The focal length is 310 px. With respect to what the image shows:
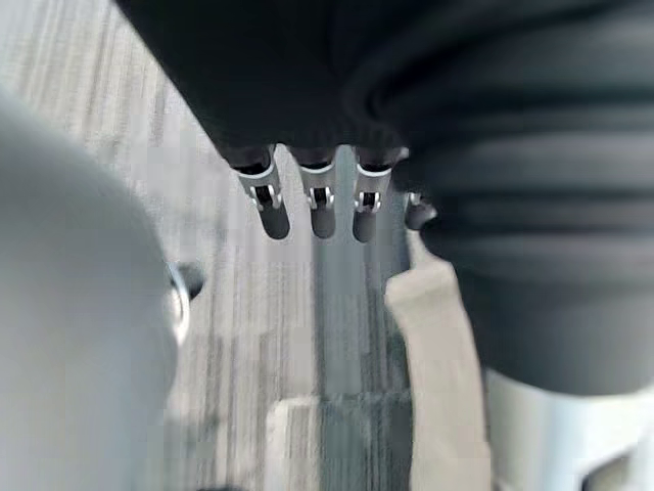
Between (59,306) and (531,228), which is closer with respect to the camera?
(531,228)

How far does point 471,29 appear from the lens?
0.046 m

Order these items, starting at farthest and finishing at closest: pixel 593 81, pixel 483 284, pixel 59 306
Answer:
pixel 59 306 → pixel 483 284 → pixel 593 81

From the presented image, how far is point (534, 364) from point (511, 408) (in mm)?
17

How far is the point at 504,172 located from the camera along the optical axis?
5.4 cm

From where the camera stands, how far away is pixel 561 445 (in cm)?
7.4

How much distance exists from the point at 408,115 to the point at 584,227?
37mm

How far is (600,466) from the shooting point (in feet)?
0.270

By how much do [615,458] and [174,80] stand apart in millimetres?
146

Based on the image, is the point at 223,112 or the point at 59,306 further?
the point at 59,306

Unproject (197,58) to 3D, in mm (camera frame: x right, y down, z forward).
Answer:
(-27, -39, 62)

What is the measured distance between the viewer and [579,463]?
76 millimetres

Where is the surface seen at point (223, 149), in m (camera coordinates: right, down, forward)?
(-0.036, -0.034, 0.100)

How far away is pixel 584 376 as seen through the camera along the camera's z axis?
0.064m

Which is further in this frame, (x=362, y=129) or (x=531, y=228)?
(x=362, y=129)

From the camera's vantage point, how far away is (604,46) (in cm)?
4.2

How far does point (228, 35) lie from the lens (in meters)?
0.056

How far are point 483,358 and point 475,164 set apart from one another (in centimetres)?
5.0

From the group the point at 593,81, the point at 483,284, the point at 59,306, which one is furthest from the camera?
the point at 59,306

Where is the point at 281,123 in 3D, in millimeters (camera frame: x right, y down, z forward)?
(-13, -32, 76)

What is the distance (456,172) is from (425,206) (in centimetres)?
9.0

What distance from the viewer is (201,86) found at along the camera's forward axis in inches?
2.69

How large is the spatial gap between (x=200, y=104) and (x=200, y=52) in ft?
0.049
